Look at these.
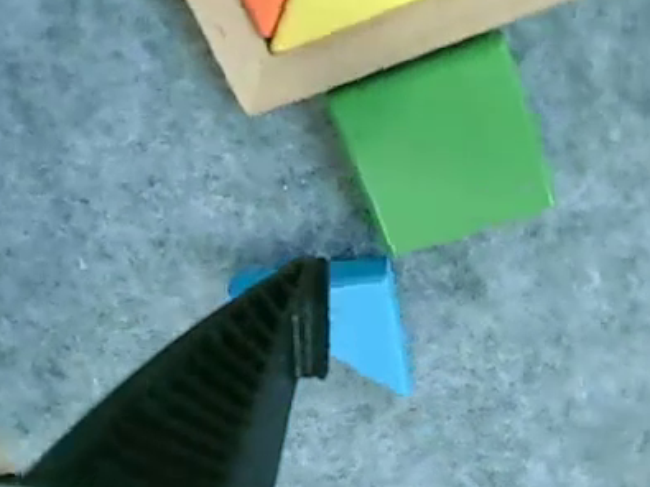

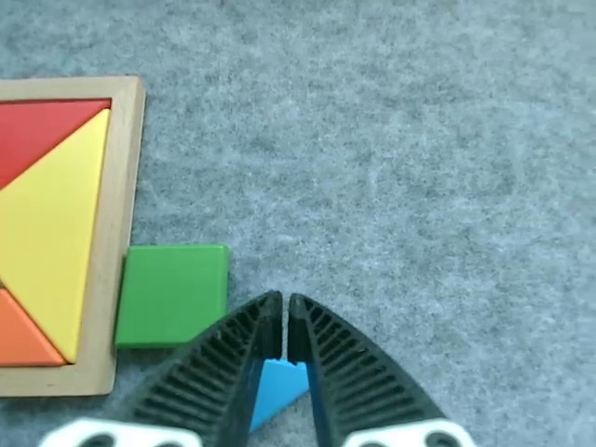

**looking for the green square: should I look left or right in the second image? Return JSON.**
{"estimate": "left"}

